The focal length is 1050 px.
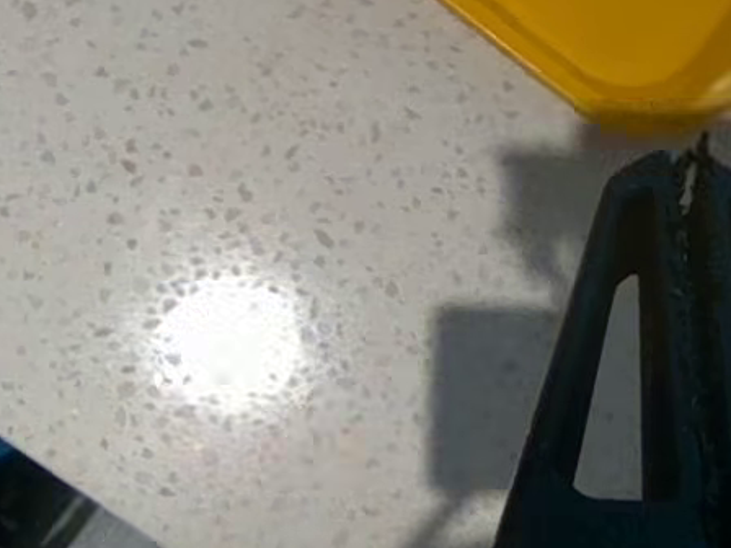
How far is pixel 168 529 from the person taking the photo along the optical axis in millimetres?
306

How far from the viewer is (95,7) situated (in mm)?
304

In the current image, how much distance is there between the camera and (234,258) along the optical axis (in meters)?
0.304

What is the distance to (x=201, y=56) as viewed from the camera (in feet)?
0.994

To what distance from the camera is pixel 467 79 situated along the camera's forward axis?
0.983 feet

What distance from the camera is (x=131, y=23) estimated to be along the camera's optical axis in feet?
0.996

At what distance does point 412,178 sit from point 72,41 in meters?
0.098

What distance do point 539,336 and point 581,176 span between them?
0.048 m

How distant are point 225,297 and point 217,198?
2.7 centimetres

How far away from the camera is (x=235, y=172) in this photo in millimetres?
303

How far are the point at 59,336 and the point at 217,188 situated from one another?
0.189ft

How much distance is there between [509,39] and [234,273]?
3.92 inches

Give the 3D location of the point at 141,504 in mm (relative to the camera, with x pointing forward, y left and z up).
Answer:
(306, 58, -62)

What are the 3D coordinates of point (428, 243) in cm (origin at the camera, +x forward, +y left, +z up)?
(30.1, -1.9, 0.9)

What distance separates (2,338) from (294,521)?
0.092 m

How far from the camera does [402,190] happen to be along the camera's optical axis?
301 mm

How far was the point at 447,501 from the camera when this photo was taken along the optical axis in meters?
0.302

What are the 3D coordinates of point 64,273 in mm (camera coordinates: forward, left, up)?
(306, 78, 1)
